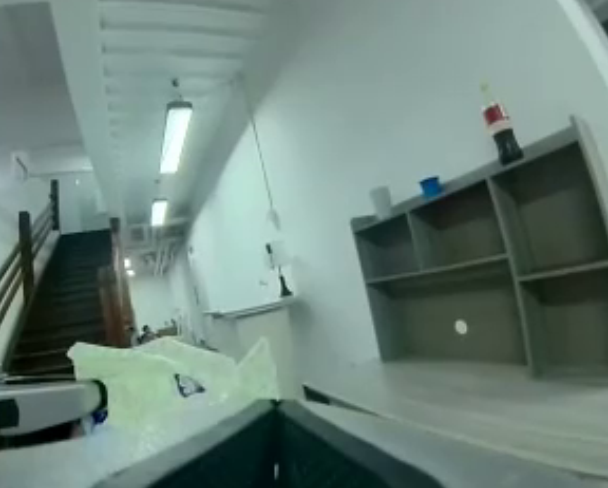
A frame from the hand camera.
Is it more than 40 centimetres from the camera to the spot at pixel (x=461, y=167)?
Yes
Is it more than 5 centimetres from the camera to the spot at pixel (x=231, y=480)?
Yes
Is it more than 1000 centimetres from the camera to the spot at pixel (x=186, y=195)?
No
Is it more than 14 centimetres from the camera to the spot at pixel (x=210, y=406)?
Yes
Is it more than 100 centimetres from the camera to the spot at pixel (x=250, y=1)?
Yes
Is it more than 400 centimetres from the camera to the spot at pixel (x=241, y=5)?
No
